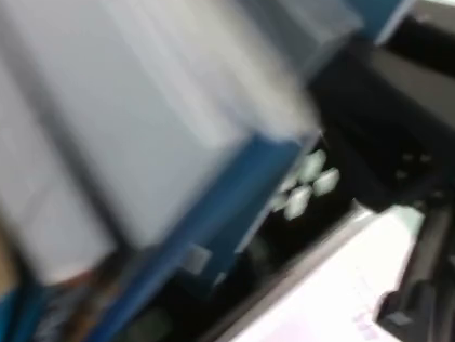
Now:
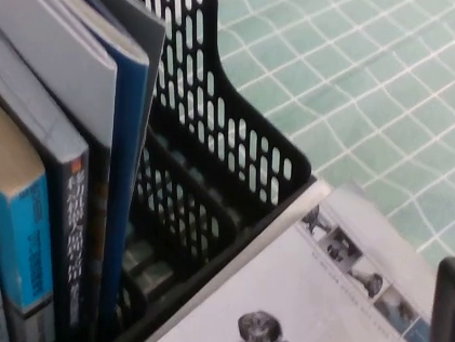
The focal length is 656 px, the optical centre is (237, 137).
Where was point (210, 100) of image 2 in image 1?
hidden
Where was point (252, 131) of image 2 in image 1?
hidden
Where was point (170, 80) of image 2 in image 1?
hidden
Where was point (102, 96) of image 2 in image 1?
[172, 183]
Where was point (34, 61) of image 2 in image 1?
[18, 51]
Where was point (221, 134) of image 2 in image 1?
hidden
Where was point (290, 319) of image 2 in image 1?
out of view
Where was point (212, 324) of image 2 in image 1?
out of view
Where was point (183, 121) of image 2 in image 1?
hidden
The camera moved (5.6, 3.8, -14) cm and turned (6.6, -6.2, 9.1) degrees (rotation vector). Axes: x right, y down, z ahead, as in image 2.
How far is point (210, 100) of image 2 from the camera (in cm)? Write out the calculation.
Same point in image 1: hidden, so can't triangulate
Depth ≈ 55.4 cm
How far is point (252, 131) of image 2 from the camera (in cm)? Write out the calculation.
Same point in image 1: hidden, so can't triangulate
Depth ≈ 53.5 cm
